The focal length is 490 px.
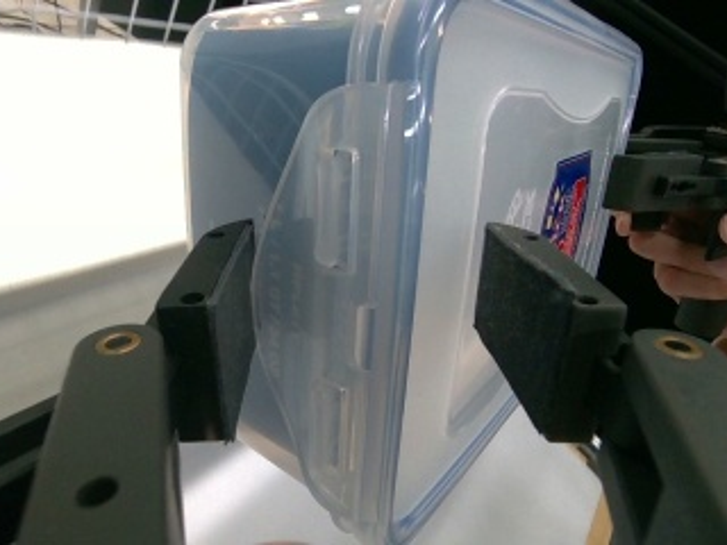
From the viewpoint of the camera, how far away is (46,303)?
1.128 ft

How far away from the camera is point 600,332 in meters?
0.081

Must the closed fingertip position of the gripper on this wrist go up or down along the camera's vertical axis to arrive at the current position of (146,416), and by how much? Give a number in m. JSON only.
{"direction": "down", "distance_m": 0.022}

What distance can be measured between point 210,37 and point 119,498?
116 millimetres

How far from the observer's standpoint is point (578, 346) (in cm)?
8.2

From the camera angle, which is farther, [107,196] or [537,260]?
[107,196]

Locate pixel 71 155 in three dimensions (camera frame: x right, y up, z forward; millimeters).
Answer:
(-293, 117, 476)

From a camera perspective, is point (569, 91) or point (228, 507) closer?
point (569, 91)

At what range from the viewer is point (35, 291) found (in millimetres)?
346

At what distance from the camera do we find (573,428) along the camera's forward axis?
0.288ft

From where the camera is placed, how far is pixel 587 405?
0.282 feet

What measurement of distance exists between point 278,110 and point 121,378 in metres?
0.077

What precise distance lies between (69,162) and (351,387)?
47.0cm

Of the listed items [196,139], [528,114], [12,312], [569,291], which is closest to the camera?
[569,291]

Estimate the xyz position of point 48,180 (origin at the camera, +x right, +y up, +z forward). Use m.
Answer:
(-0.291, 0.085, 0.437)

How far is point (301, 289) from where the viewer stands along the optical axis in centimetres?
12.4

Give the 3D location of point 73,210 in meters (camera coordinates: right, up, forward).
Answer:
(-0.261, 0.056, 0.428)

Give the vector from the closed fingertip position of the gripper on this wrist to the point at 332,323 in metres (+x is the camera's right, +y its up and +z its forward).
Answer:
(-0.006, -0.017, 0.012)

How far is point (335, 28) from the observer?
10.4cm

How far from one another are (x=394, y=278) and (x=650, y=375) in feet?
0.166

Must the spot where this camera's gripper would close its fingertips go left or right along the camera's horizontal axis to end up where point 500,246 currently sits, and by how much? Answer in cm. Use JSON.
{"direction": "right", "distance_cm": 3.0}

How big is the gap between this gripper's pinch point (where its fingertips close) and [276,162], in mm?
36

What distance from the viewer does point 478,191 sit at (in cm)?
14.4

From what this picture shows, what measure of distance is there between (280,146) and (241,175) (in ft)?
0.060

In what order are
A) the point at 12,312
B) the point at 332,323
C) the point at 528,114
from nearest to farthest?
the point at 332,323 < the point at 528,114 < the point at 12,312

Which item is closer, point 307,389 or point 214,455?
point 307,389

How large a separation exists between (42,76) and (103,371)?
62.8 cm
